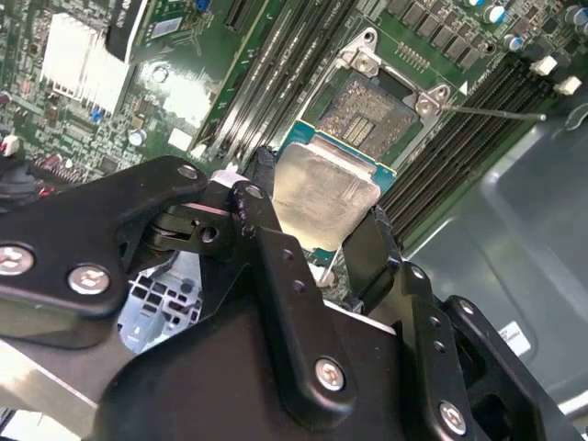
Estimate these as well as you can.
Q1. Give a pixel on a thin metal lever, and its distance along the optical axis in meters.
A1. (501, 114), 0.218 m

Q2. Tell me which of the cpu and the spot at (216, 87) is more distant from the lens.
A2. the spot at (216, 87)

